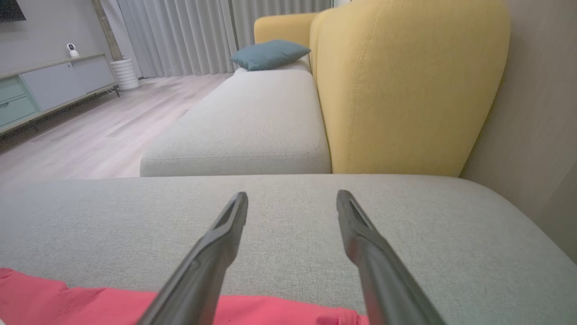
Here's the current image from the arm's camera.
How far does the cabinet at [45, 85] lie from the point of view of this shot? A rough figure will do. Around 1.84 m.
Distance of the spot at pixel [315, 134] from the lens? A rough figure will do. It's roughly 0.67 m from the lens.
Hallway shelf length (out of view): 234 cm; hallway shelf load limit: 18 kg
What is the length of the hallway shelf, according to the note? 234 cm
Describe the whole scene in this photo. The photo looks along a sofa in a living room, with a pillow at the far end and a piece of fabric lying in the foreground. Two dark gripper fingers reach in from the bottom edge. A low cabinet, a potted plant and curtains are in the background.
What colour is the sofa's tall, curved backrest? Yellow
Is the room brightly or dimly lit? Brightly lit, with soft, even light
